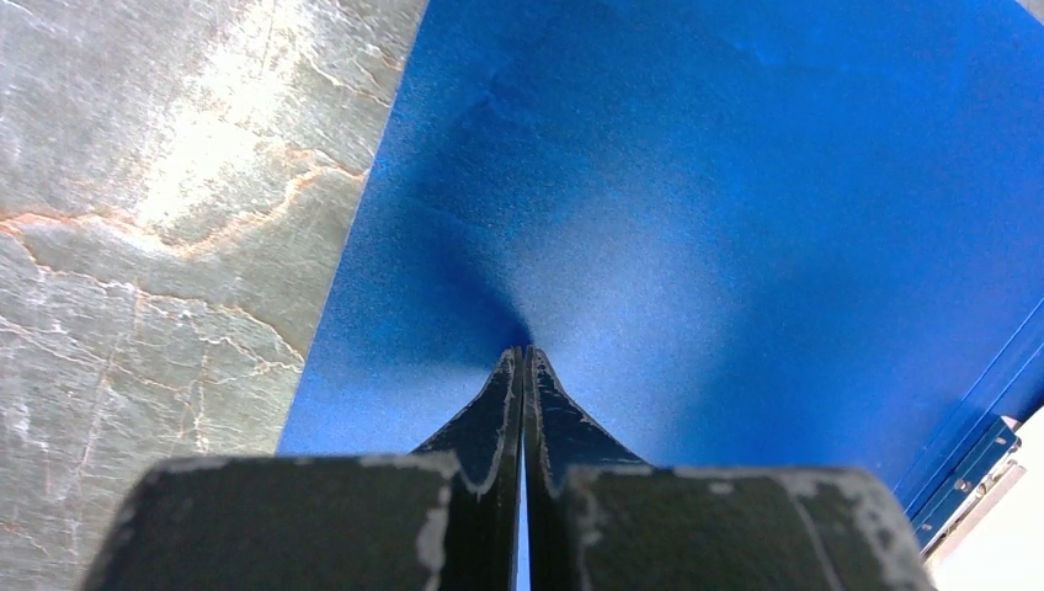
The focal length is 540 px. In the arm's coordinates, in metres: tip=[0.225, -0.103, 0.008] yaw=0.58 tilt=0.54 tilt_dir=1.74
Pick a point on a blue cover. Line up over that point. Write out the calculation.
Blue cover: at (704, 190)
Spot straight below the gripper: (521, 357)
Offset right in the image ≈ 0.052 m
Offset up in the image ≈ 0.046 m
Image right, in the arm's axes = (cos(yaw), sin(yaw)) = (cos(0.58), sin(0.58)) = (0.836, 0.548)
Image up, in the arm's axes = (-sin(yaw), cos(yaw)) = (-0.548, 0.836)
Move = offset right × image right + offset up × image up = 0.052 × (0.836, 0.548) + 0.046 × (-0.548, 0.836) = (0.018, 0.067) m
Goal = tip + move = (0.225, -0.103) + (0.018, 0.067) = (0.243, -0.036) m
Distance to move = √(0.018² + 0.067²) = 0.069 m
Lined up to begin with (within 0.02 m)? 0.069 ≥ 0.02, so no
